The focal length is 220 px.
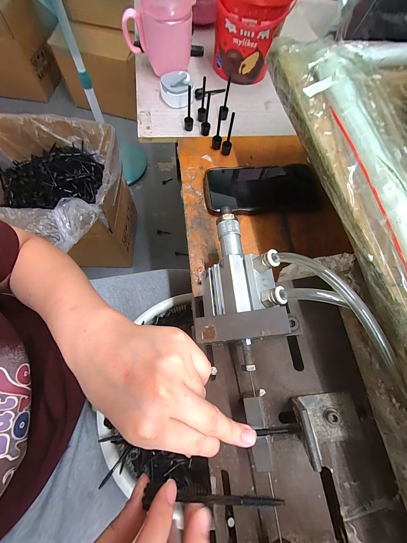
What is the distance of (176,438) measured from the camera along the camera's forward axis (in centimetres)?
13.4

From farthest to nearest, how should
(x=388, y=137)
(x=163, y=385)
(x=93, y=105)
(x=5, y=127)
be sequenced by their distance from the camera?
(x=93, y=105), (x=5, y=127), (x=388, y=137), (x=163, y=385)

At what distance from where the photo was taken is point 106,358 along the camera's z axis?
0.150 metres

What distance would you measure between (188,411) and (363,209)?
0.185 metres

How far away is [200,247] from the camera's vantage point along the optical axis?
0.301 m

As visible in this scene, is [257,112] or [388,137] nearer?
[388,137]

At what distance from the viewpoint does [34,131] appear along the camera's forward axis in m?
0.747

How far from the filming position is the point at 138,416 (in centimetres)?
12.3

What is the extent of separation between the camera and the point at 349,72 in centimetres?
20.6

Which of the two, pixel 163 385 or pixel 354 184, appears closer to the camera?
pixel 163 385

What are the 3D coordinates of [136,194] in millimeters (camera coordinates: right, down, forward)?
(-351, -403, 1169)

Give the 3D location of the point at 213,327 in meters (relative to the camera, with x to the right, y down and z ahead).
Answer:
(0.007, 0.043, 0.171)

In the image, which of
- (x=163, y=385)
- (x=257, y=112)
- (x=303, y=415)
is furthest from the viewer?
(x=257, y=112)

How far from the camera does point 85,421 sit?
36.2 cm

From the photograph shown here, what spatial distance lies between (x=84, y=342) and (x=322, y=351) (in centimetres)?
20.8

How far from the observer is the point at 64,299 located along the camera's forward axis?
195 mm

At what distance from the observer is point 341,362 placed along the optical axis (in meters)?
0.205

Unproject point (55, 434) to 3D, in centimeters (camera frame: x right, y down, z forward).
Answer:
(-18.9, 20.7, 28.3)

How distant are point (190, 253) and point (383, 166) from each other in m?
0.208

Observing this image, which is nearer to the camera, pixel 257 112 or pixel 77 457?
pixel 77 457

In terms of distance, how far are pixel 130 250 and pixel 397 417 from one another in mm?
954

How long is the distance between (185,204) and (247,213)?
9.0 cm

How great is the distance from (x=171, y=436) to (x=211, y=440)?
0.039 meters
